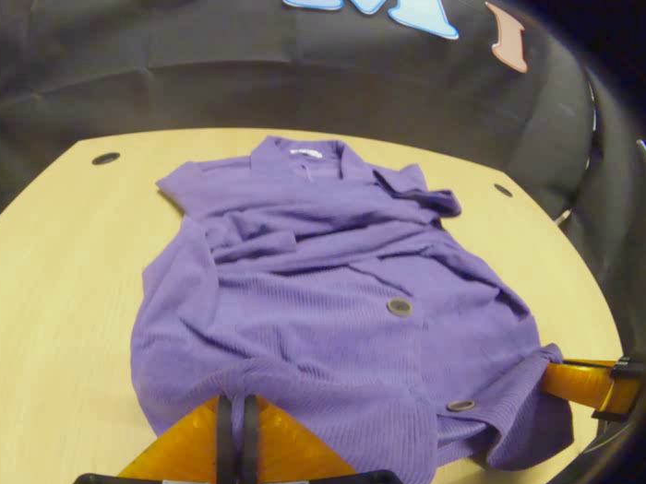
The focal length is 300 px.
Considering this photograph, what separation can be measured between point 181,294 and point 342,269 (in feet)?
0.508

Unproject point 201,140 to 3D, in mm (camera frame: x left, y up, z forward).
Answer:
(233, 248, 544)

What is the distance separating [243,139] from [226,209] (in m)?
0.356

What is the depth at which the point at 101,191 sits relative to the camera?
13.85 inches

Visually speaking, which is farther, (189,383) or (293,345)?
(293,345)

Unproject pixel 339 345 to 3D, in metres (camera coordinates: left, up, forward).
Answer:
(-0.016, -0.093, 0.226)

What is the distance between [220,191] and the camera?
0.315 m

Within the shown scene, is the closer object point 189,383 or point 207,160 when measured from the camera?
point 189,383

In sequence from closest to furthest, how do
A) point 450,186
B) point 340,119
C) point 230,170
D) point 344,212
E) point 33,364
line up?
point 33,364 → point 344,212 → point 230,170 → point 450,186 → point 340,119

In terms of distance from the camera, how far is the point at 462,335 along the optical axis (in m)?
0.266

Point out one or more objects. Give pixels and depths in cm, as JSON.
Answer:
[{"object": "pale worktop", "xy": [34, 337], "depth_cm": 15.5}, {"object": "purple garment", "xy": [329, 310], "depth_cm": 24.9}]

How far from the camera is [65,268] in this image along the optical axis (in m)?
0.226

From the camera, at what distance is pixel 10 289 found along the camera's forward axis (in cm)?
18.1

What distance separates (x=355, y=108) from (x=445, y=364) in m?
0.632

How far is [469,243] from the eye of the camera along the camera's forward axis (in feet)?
1.356

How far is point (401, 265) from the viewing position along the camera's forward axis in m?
0.322

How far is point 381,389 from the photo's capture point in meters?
0.185

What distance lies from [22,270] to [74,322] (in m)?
0.133
